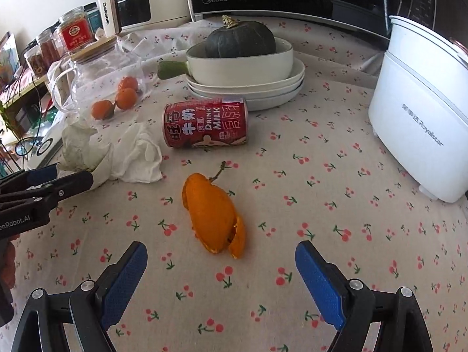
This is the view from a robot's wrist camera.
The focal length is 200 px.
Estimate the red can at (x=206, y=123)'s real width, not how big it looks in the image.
~46 millimetres
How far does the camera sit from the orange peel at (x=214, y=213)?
~145 millimetres
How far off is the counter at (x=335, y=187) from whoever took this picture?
~173 millimetres
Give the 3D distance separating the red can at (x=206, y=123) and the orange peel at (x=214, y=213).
~91 millimetres
